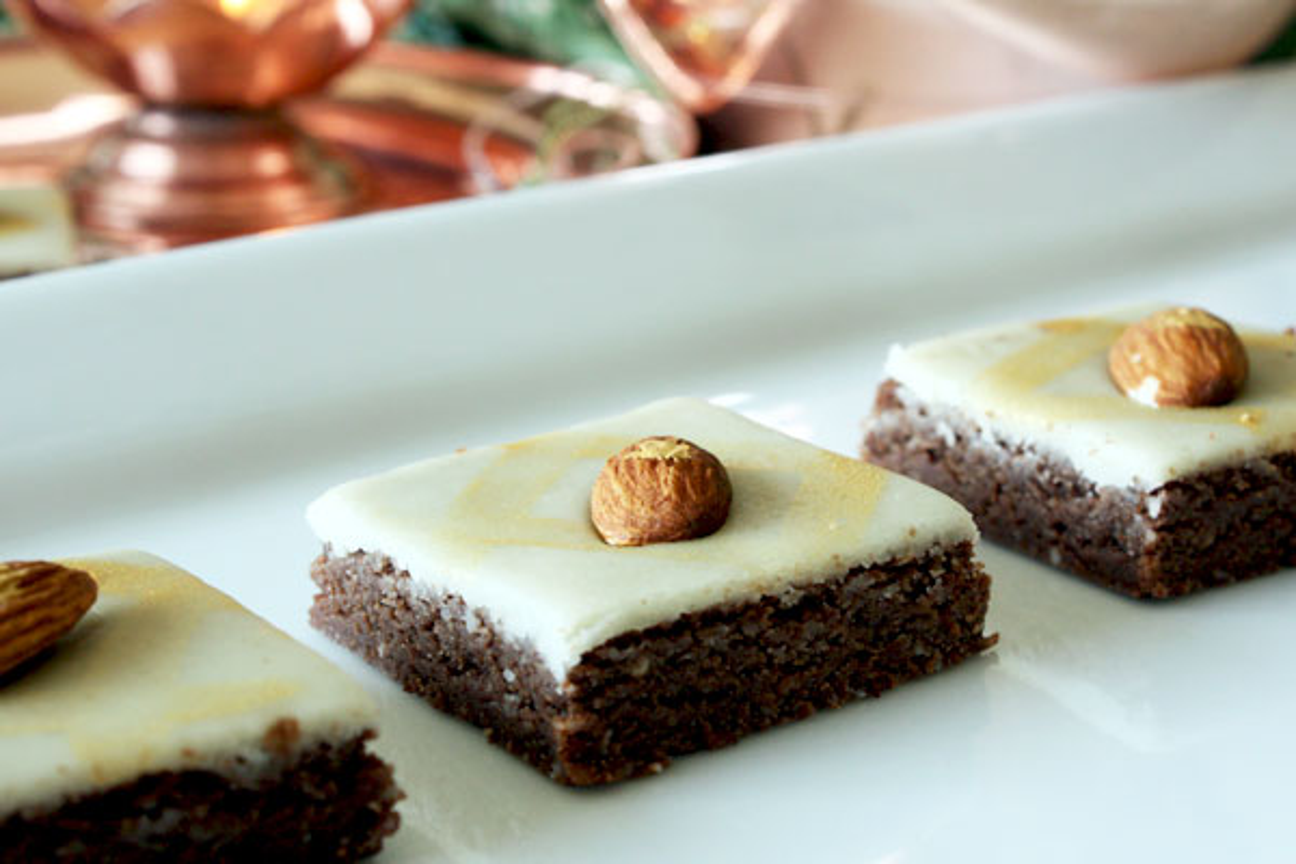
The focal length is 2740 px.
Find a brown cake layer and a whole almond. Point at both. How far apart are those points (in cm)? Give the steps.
Brown cake layer: at (662, 662), depth: about 22.1 cm
Whole almond: at (1180, 359), depth: about 25.6 cm
Offset in the image plane: about 5.5 cm
Depth offset = 25.6 - 22.1 = 3.5 cm
Straight-line distance = sqrt(offset in the image plane^2 + depth offset^2) = sqrt(5.5^2 + 3.5^2) = 6.5 cm
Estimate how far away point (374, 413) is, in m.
0.296
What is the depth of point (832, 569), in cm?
22.7
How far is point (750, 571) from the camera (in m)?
0.223
